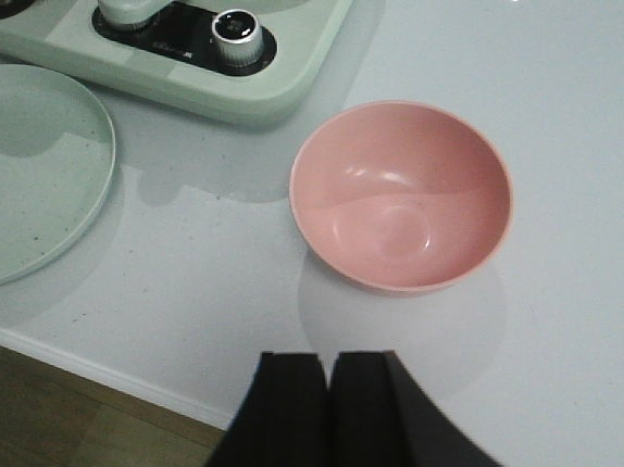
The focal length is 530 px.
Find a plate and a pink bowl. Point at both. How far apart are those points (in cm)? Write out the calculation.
Plate: pixel (45, 140), depth ≈ 39.9 cm
Pink bowl: pixel (402, 194), depth ≈ 37.0 cm
Offset across the image ≈ 26.4 cm
Depth offset = 39.9 − 37.0 = 2.9 cm
Distance = √(offset across the image² + depth offset²) = √(26.4² + 2.9²) = 26.6 cm
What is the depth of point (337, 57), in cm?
44.8
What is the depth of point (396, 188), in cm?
36.9
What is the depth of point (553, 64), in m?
0.448
